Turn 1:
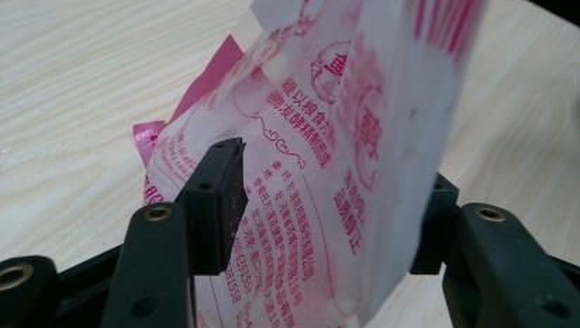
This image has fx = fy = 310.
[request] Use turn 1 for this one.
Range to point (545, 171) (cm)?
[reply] Its depth is about 22.8 centimetres.
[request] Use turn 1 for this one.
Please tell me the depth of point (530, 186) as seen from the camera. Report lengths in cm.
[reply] Roughly 21.6 centimetres.
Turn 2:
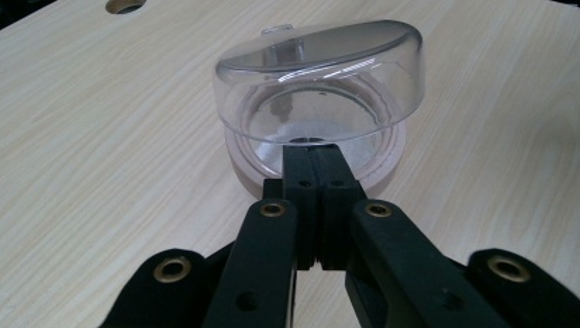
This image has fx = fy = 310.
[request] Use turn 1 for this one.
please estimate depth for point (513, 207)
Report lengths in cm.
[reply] Around 20.3 centimetres.
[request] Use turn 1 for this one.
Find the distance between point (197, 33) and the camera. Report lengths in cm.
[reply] 24.1 centimetres.
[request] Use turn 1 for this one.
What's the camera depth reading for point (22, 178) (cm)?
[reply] Its depth is about 15.5 centimetres.
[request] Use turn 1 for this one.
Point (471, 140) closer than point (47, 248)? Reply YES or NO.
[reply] NO
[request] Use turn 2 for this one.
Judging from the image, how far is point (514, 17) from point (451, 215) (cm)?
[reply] Just about 25.6 centimetres.
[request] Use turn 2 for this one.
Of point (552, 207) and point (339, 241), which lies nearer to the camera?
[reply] point (339, 241)
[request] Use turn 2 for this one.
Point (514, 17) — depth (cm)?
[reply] About 32.1 centimetres from the camera.
